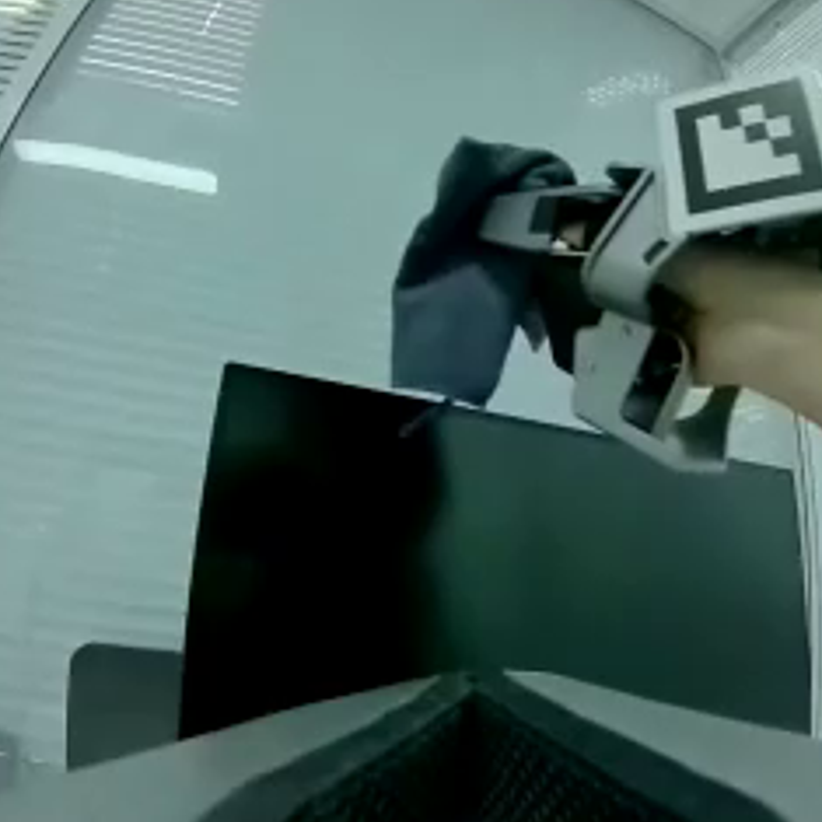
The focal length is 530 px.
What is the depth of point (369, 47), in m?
0.694
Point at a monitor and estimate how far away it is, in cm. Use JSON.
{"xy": [379, 536], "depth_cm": 35.1}
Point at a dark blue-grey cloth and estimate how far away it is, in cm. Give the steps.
Location: (459, 288)
Endpoints: (449, 395), (500, 145)
Apparent size = √((500 - 449)² + (395 - 145)²) = 255 px
True size ≈ 14.3 cm
Distance = focal length · true size / apparent size = 530 · 14.3 / 255 = 29.7 cm
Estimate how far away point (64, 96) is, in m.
0.495
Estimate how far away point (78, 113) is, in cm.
49.9
